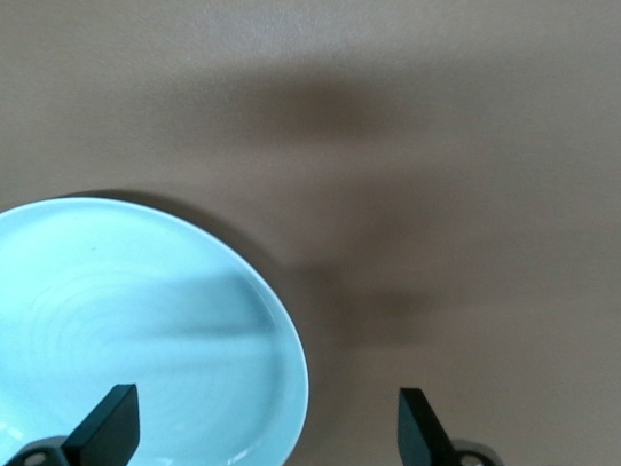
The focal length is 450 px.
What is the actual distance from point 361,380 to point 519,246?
10.0cm

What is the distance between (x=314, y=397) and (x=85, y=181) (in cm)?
15.3

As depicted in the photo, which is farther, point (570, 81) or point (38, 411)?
point (38, 411)

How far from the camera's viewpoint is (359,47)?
174 millimetres

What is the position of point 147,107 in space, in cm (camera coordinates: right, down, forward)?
(-6.8, -5.2, 18.3)

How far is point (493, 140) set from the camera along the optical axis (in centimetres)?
18.6

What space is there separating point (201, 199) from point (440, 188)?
105 millimetres

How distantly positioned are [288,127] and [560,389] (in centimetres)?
18.9

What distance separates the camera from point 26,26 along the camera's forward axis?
173 mm

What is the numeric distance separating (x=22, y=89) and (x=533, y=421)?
0.290m

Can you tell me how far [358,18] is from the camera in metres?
0.171

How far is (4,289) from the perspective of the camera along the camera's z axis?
209mm

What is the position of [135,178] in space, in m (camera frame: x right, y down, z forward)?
(-0.077, -0.024, 0.193)

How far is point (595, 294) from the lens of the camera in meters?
0.208

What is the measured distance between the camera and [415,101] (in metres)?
0.181

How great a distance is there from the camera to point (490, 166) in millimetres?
189

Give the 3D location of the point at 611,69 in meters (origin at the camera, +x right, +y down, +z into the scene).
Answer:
(0.118, -0.065, 0.176)

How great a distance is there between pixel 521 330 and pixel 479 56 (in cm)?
12.8

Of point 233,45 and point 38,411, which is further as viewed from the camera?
point 38,411

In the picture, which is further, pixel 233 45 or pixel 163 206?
pixel 163 206

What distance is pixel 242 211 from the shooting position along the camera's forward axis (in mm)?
197
